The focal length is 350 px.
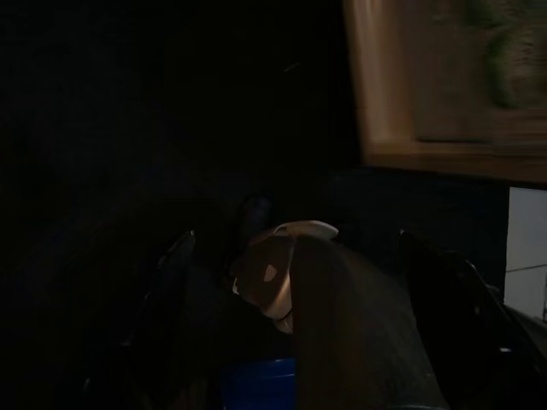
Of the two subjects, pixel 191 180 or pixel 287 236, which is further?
pixel 191 180

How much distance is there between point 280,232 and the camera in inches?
13.74

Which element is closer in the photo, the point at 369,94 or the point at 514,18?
the point at 514,18

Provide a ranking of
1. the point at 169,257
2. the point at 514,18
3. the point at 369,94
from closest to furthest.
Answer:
the point at 169,257, the point at 514,18, the point at 369,94

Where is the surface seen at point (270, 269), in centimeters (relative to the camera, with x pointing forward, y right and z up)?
(32.0, -0.5, -6.3)

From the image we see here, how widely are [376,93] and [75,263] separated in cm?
58.4

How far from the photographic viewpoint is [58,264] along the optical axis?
57.9 cm

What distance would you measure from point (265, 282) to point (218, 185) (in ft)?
1.116

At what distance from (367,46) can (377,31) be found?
0.092 ft

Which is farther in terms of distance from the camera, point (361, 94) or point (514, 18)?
point (361, 94)

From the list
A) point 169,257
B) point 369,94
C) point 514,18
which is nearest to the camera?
point 169,257

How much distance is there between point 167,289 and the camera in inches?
3.29

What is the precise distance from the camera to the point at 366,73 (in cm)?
57.7

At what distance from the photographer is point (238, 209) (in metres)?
0.644

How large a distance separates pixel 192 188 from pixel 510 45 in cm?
49.1

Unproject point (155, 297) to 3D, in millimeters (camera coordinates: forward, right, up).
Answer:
(77, -27, -21)

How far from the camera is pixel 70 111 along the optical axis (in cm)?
56.4

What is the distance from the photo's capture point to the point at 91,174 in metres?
0.583

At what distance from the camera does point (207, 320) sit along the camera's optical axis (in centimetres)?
65.5

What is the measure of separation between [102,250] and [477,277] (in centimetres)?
62.8

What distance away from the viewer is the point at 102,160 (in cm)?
58.4

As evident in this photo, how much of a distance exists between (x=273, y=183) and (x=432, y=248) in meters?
0.567

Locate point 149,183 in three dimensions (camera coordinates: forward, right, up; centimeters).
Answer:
(60.6, -22.3, 3.2)
